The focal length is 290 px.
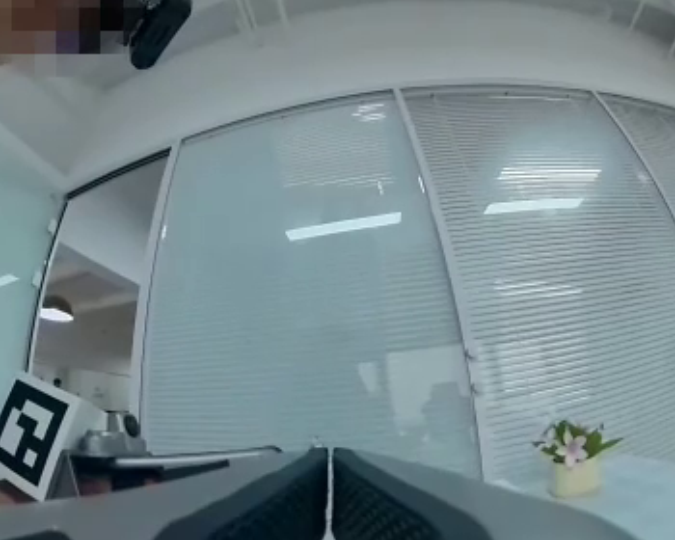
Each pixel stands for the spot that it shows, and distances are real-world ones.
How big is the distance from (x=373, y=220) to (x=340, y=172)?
26.1cm

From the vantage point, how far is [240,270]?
992 millimetres

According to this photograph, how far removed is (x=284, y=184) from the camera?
113.0 centimetres

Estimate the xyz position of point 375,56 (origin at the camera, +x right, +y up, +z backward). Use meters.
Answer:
(0.207, 1.169, -1.436)

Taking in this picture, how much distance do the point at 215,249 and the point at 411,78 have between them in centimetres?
122.3

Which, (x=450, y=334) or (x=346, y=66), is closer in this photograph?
(x=450, y=334)

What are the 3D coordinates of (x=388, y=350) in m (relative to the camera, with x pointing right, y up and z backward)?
(0.150, -0.230, -0.813)

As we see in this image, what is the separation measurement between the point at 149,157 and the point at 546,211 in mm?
1880

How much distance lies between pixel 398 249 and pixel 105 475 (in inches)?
35.90

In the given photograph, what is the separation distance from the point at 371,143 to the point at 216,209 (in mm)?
679

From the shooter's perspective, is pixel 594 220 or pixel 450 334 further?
pixel 594 220

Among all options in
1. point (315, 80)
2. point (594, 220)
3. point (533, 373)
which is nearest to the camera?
point (533, 373)

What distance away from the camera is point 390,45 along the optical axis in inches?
58.24

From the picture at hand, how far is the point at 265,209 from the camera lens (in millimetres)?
1091

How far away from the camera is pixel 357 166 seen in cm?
111.6

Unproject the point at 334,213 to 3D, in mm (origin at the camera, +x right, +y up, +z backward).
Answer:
(-10, 204, -1038)

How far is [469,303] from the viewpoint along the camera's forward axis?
83.5 centimetres

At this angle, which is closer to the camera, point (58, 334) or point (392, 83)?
point (392, 83)

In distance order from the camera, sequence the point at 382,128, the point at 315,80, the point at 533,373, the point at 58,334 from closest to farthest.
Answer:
the point at 533,373 < the point at 382,128 < the point at 315,80 < the point at 58,334

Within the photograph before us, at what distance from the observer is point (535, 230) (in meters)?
0.911

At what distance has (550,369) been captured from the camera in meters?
0.717

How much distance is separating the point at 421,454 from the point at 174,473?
2.455 feet

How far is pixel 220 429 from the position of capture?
772 mm
